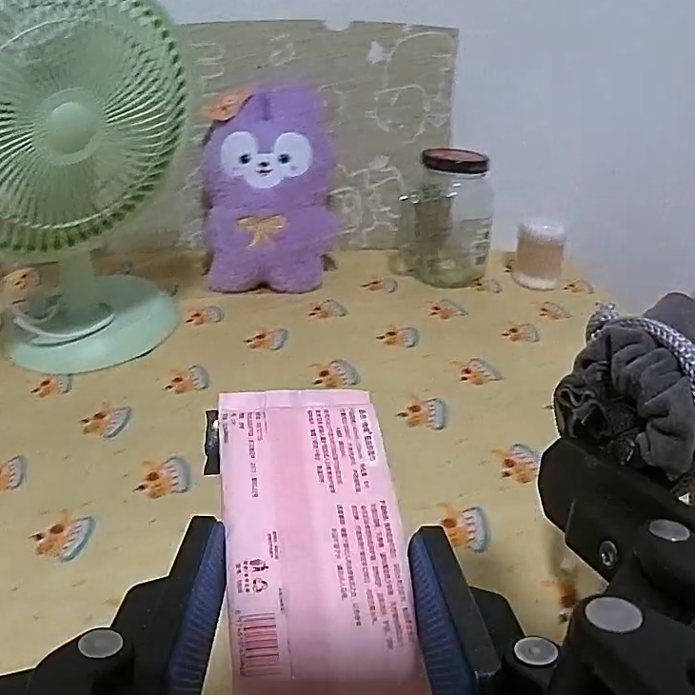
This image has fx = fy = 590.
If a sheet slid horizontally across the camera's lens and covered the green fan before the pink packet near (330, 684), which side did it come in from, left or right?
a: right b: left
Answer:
b
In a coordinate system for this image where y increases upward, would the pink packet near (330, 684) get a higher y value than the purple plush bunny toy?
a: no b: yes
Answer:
a
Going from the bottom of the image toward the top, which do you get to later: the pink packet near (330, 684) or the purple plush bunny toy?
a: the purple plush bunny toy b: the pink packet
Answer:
a
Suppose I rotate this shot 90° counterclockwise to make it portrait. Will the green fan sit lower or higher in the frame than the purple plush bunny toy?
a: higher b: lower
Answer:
b
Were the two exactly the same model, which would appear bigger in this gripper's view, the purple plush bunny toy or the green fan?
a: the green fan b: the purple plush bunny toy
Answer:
a
